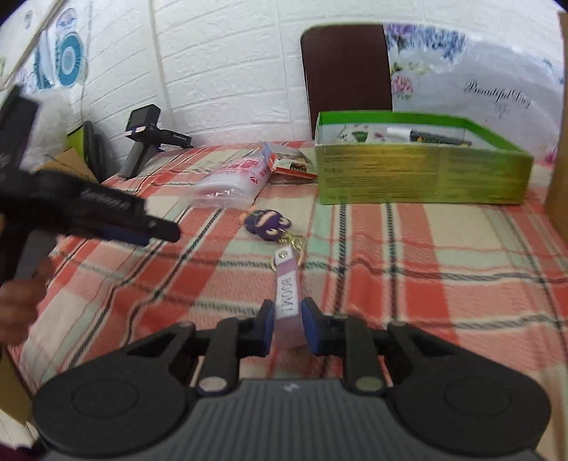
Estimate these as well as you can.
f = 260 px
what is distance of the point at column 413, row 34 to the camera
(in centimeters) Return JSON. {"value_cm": 33.7}
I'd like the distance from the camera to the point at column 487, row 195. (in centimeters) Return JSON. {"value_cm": 24.8}
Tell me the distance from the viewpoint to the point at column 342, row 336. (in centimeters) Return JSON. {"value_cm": 9.3}
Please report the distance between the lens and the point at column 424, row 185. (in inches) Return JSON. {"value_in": 10.1}
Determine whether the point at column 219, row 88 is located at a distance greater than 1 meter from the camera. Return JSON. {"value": false}
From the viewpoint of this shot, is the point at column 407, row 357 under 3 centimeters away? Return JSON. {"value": false}
